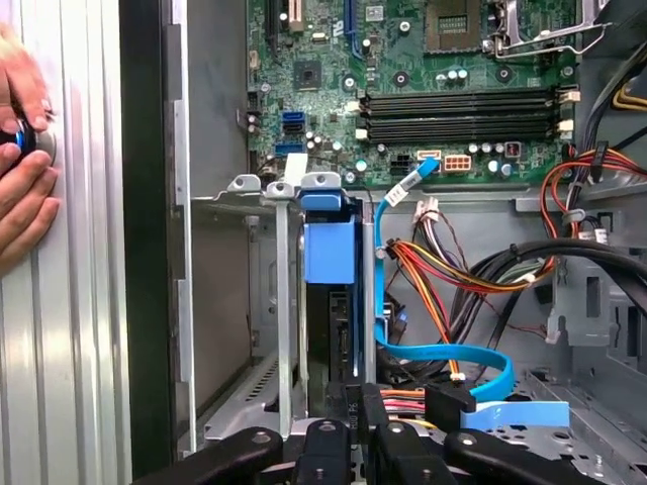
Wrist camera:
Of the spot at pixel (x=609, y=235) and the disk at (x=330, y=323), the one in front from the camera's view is the disk at (x=330, y=323).
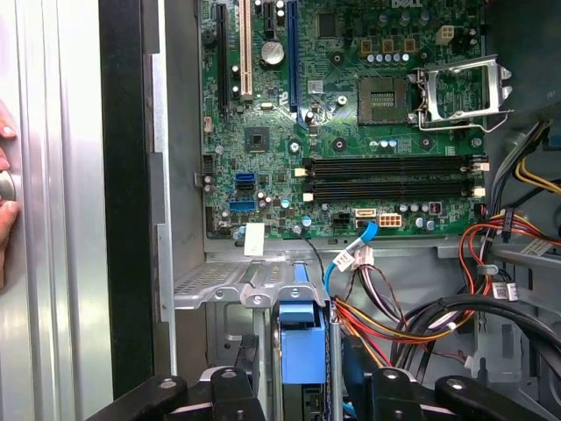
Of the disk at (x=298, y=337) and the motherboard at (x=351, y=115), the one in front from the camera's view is the disk.
